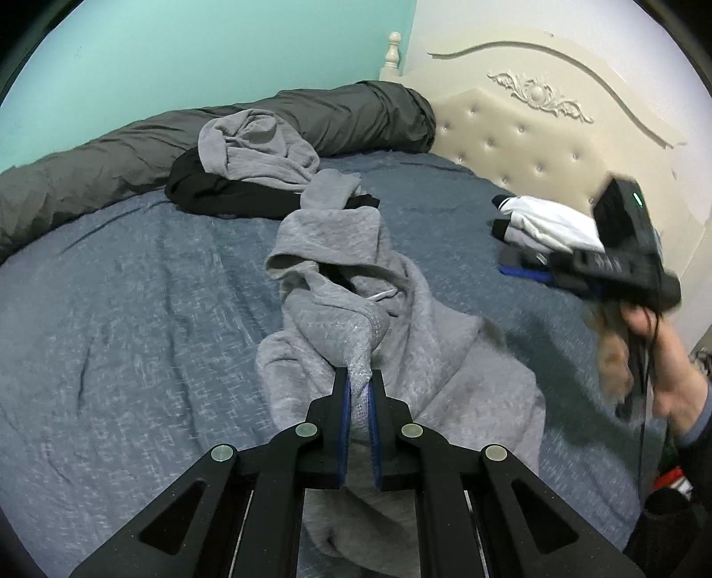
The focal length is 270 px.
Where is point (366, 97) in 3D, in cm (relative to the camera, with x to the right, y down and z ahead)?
(3.8, -73.4, 77.7)

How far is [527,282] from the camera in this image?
1.475 feet

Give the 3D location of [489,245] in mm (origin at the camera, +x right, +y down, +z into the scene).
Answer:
(290, -123, 535)

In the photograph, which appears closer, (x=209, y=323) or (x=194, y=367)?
(x=194, y=367)

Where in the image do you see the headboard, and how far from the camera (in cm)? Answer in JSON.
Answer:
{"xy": [534, 132], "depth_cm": 58.8}

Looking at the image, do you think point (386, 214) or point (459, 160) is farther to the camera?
point (459, 160)

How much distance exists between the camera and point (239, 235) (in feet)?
1.473

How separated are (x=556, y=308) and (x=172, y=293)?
63.6cm

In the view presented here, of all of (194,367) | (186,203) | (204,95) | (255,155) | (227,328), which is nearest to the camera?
(194,367)

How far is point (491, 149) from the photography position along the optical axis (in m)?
0.740

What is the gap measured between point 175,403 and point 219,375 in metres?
0.060

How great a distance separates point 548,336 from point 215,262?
54.5 centimetres

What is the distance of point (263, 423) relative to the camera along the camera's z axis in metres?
0.232

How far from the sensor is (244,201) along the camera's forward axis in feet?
1.629

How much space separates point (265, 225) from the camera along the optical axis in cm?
48.0

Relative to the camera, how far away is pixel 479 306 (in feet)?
1.288

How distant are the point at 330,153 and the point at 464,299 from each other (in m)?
0.672

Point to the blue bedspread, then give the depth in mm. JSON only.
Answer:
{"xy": [133, 311], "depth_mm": 288}

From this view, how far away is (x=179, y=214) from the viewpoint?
0.481 metres

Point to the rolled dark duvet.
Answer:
(111, 156)
